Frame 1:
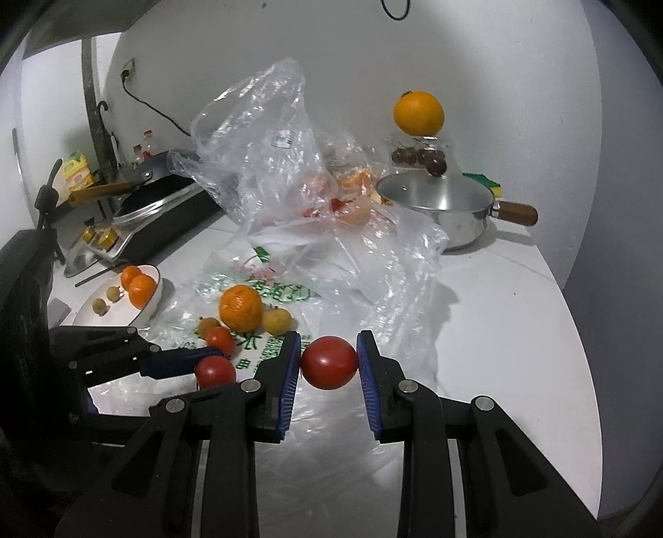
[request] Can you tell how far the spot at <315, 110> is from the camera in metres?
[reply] The estimated depth of the spot at <315, 110> from the camera is 0.532 metres.
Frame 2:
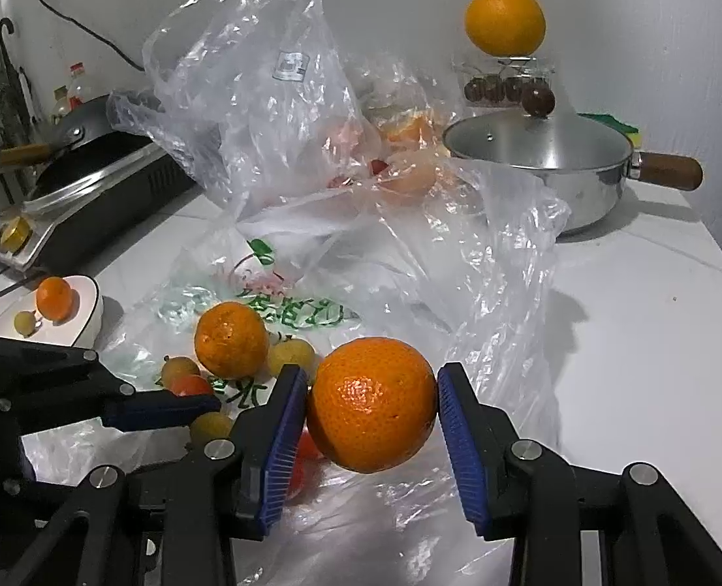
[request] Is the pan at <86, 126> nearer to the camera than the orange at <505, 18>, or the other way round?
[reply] In the depth comparison of the orange at <505, 18> and the pan at <86, 126>, the closer one is the orange.
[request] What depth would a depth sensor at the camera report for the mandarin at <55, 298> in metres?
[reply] The estimated depth of the mandarin at <55, 298> from the camera is 0.286 metres.
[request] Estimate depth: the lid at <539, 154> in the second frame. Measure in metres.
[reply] The lid at <539, 154> in the second frame lies at roughly 0.308 metres from the camera.
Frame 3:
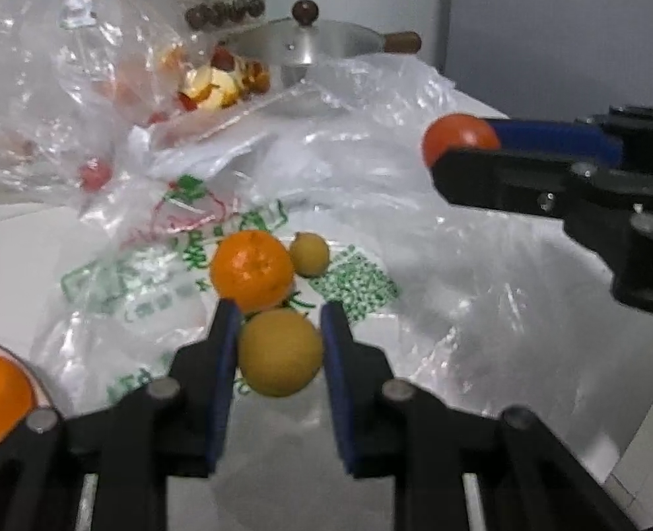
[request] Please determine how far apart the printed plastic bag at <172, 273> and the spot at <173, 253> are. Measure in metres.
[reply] The printed plastic bag at <172, 273> and the spot at <173, 253> are 0.015 metres apart.
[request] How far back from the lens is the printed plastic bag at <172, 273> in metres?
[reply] The z-distance from the camera to the printed plastic bag at <172, 273> is 0.235 metres.
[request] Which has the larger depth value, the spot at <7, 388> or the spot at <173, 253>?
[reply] From the camera's viewpoint, the farther of the spot at <7, 388> and the spot at <173, 253> is the spot at <173, 253>.
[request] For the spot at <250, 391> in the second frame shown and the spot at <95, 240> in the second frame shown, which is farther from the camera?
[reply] Seen from the camera, of the spot at <250, 391> in the second frame shown and the spot at <95, 240> in the second frame shown the further one is the spot at <95, 240> in the second frame shown.
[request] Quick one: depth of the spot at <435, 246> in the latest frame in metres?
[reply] The spot at <435, 246> in the latest frame has a depth from the camera of 0.258 metres.
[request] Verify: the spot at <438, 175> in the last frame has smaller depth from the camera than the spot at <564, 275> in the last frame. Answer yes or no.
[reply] Yes
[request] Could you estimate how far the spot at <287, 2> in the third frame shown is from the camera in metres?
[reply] The estimated depth of the spot at <287, 2> in the third frame shown from the camera is 0.581 metres.
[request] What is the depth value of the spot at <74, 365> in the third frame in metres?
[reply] The estimated depth of the spot at <74, 365> in the third frame from the camera is 0.181 metres.
